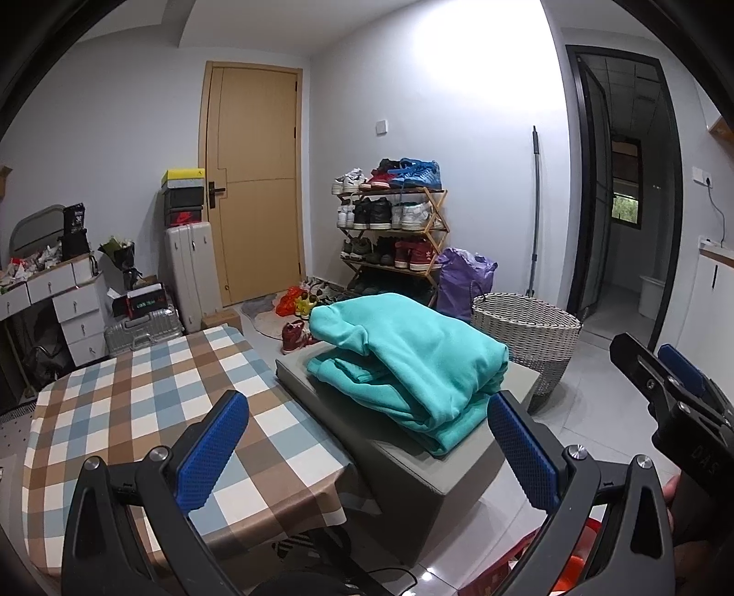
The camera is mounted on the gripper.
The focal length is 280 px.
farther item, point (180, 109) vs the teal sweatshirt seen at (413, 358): point (180, 109)
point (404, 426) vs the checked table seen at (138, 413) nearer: point (404, 426)
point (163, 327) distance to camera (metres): 1.1
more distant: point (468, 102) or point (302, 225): point (302, 225)
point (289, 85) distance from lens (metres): 1.9
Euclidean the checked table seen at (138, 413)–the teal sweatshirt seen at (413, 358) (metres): 0.4
